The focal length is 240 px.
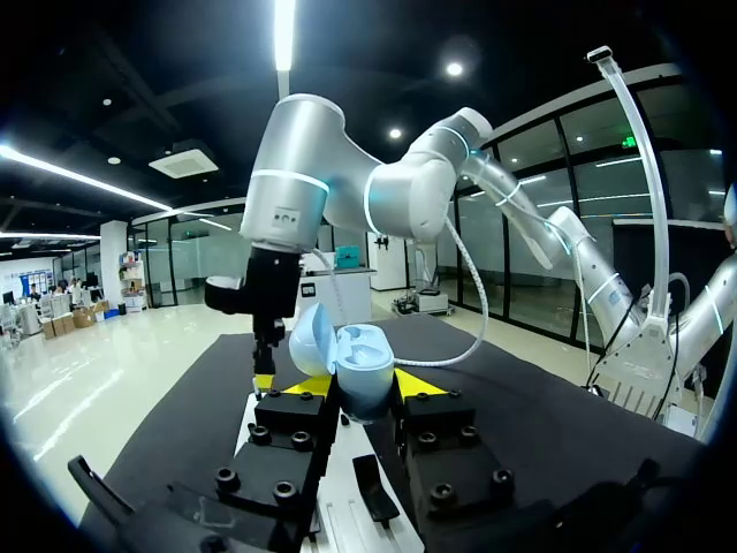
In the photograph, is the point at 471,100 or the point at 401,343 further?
the point at 471,100

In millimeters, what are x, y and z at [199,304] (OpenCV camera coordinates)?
(-3798, 526, 4347)

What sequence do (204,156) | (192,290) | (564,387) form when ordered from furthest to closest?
(192,290), (204,156), (564,387)

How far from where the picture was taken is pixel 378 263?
4.780m

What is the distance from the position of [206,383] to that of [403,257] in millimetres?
4619

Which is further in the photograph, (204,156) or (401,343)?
(204,156)

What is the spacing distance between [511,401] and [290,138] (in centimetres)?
44.0

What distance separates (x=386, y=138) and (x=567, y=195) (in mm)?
2711

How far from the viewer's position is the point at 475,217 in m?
3.136

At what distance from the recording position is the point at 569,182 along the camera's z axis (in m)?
1.678

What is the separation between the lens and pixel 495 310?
2796 mm

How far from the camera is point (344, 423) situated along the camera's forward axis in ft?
0.861

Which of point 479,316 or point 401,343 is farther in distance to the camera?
point 479,316

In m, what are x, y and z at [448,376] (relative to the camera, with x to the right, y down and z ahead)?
(0.131, 0.164, 0.382)

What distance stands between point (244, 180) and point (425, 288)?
13.283 feet

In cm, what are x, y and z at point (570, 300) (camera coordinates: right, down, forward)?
(185.2, 18.1, 170.7)

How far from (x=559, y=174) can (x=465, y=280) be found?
2.028 m

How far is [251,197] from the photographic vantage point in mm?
233

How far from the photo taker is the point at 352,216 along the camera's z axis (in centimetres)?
28.9

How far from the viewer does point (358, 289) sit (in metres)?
2.627

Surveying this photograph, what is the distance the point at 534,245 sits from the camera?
56.4 centimetres

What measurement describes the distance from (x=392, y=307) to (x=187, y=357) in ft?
8.895

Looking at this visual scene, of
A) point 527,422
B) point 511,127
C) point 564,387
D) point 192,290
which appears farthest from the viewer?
point 192,290
